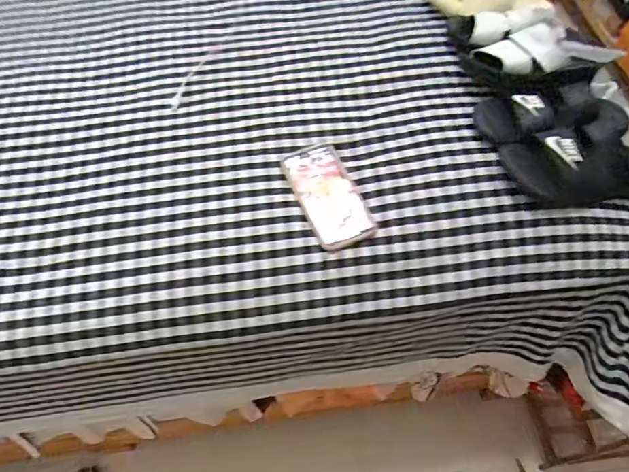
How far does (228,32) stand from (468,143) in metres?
0.476

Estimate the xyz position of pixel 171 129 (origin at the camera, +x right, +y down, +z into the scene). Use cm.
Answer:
(-22.5, -16.8, 74.3)

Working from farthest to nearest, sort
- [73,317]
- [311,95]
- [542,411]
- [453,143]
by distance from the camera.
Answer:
1. [542,411]
2. [311,95]
3. [453,143]
4. [73,317]

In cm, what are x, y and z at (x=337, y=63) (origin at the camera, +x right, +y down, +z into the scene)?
(4.0, -29.4, 80.4)

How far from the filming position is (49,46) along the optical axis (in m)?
0.862

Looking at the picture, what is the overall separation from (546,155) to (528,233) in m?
0.109

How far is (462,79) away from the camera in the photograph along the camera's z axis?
2.470 ft

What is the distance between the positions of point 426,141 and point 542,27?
0.250 metres

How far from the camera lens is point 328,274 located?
2.053ft

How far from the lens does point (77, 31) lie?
880 millimetres

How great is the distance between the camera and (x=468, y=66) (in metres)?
0.746

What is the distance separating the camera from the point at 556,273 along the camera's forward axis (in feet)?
2.130

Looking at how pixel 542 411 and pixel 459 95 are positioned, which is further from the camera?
pixel 542 411

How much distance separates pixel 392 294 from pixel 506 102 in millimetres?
337

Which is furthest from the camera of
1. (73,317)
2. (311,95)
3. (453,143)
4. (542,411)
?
(542,411)

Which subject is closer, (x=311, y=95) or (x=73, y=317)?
(x=73, y=317)

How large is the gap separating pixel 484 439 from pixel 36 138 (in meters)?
1.151

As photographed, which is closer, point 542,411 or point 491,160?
point 491,160

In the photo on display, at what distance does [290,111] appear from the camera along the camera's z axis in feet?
2.449

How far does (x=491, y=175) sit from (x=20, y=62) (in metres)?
0.823

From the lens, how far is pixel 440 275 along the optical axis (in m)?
0.634

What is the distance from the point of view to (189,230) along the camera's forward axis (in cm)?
65.0

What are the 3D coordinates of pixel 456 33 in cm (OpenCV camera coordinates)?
(23.5, -33.4, 77.8)
